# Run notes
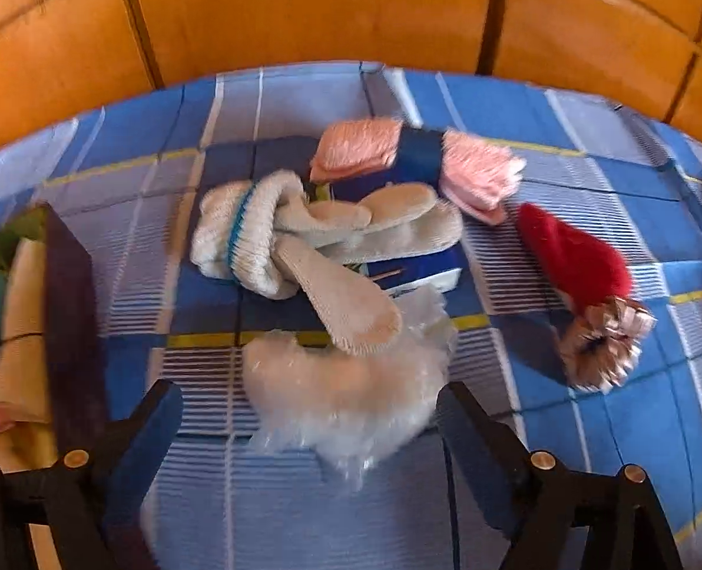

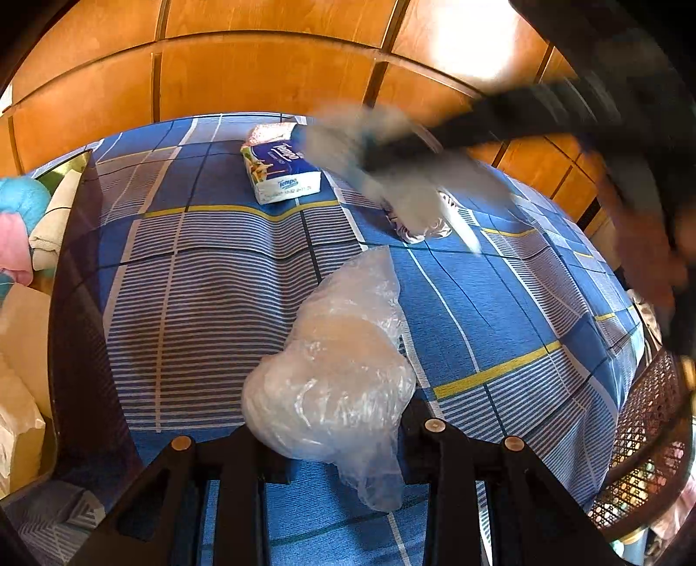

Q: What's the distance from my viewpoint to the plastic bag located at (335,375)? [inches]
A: The distance from the camera to the plastic bag located at (335,375) is 3.0 inches.
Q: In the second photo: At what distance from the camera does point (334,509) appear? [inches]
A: Seen from the camera, point (334,509) lies at a depth of 3.4 inches.
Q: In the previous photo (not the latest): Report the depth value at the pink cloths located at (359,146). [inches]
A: The depth of the pink cloths located at (359,146) is 7.6 inches.
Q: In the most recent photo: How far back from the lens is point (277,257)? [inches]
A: Looking through the camera, point (277,257) is about 6.5 inches away.
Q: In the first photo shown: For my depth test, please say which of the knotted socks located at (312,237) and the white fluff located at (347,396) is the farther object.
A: Depth comparison of the knotted socks located at (312,237) and the white fluff located at (347,396): the farther is the knotted socks.
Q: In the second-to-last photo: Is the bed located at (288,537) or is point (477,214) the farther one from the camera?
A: For the bed located at (288,537) versus point (477,214), the deeper object is point (477,214).
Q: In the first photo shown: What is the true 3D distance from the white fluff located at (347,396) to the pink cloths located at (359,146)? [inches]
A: The distance of the white fluff located at (347,396) from the pink cloths located at (359,146) is about 5.5 inches.
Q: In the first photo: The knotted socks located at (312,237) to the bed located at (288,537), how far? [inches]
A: The vector from the knotted socks located at (312,237) to the bed located at (288,537) has a length of 4.9 inches.
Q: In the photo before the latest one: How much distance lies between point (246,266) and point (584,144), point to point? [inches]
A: The real-world distance between point (246,266) and point (584,144) is approximately 13.1 inches.
